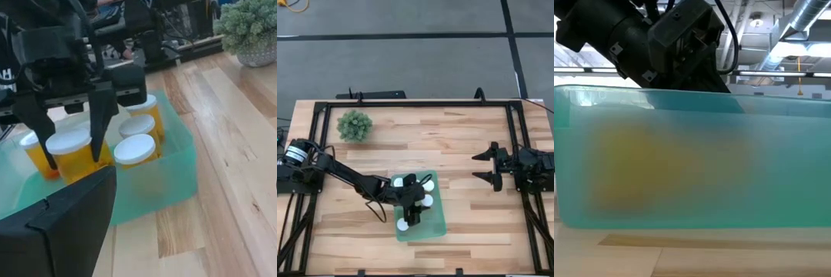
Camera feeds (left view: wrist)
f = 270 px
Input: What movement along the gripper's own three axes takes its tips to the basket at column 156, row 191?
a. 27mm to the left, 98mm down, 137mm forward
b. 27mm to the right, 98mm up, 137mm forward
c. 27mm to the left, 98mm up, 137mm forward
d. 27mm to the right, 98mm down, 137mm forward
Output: a
